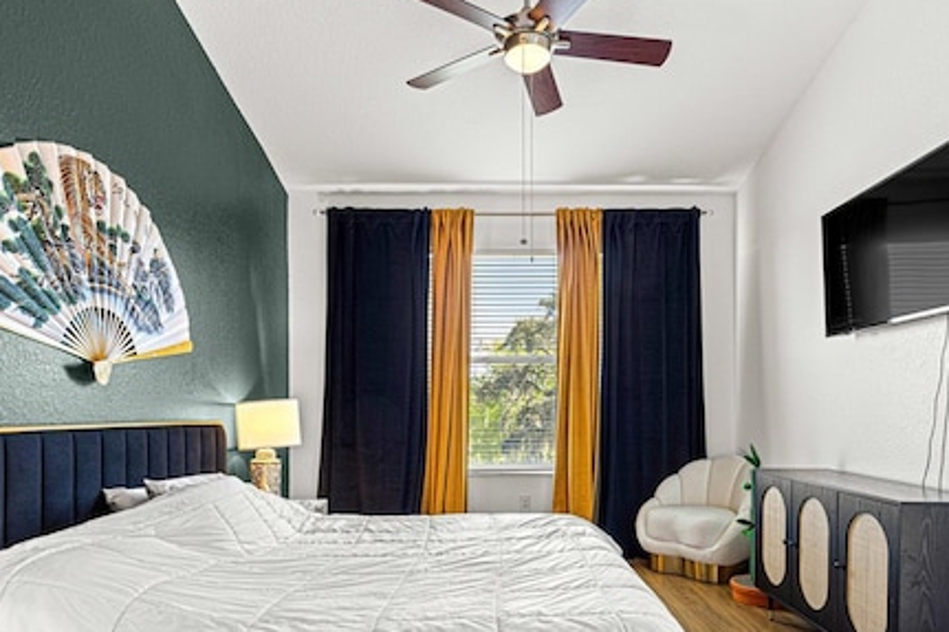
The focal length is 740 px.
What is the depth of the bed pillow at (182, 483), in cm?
278.1
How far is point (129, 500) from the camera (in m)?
2.57
